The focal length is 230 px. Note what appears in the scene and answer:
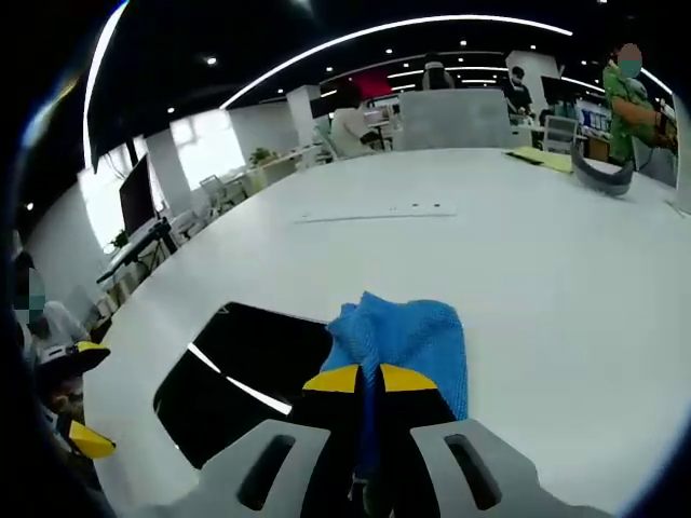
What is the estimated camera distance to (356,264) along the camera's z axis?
0.243 m

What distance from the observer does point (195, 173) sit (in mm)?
3546

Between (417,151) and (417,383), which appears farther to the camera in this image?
(417,151)

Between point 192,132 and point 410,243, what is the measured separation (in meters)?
5.448

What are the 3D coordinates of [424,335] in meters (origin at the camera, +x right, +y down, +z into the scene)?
(0.037, 0.039, 0.118)

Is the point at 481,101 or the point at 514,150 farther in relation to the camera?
the point at 481,101

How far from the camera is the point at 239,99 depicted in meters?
3.898

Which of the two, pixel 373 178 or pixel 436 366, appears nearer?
pixel 436 366

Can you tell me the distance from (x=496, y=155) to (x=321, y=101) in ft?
12.111

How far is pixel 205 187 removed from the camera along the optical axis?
310.9 centimetres

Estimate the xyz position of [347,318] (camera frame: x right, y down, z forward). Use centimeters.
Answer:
(-0.7, 3.2, 13.3)

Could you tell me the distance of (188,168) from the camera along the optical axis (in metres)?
3.384

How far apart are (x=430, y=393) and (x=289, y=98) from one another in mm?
6914

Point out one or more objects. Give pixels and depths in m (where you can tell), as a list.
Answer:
- blue cloth (405, 336): 0.119 m
- mirror (248, 371)

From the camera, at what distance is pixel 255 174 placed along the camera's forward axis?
3.293 metres

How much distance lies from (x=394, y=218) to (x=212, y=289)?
288 mm

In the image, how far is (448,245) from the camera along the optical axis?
232 mm

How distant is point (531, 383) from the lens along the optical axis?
93 millimetres
